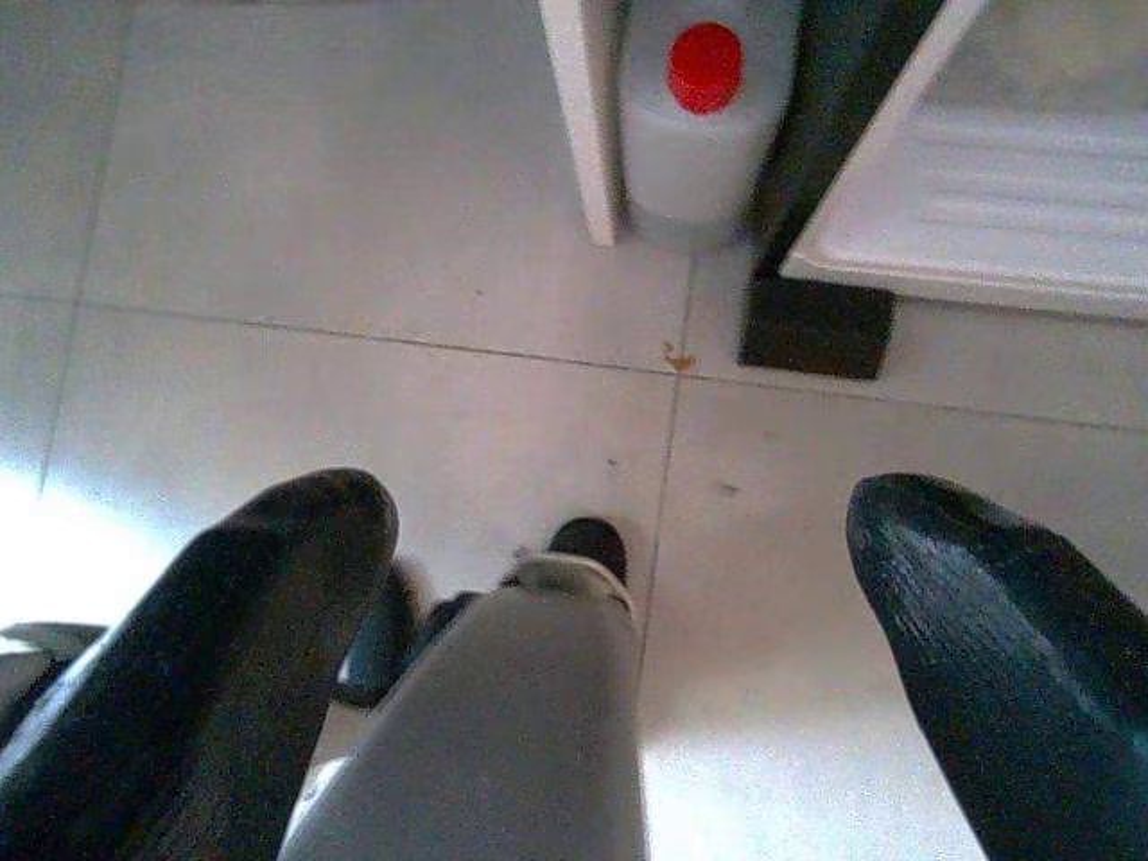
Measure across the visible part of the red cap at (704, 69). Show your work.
Physical size ≈ 4.1 cm
Endpoints: (668, 69), (743, 69)
Size in pixels = 743 - 668 = 75 px
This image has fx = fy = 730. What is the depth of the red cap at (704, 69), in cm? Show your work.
Depth = focal length · physical size / size in pixels = 730 · 4.1 / 75 = 39.9 cm
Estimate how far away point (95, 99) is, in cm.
68.9
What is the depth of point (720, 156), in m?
0.458
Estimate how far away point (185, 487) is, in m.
0.653
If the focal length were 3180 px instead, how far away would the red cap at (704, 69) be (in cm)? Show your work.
Depth = focal length · physical size / size in pixels = 3180 · 4.1 / 75 = 173.8 cm
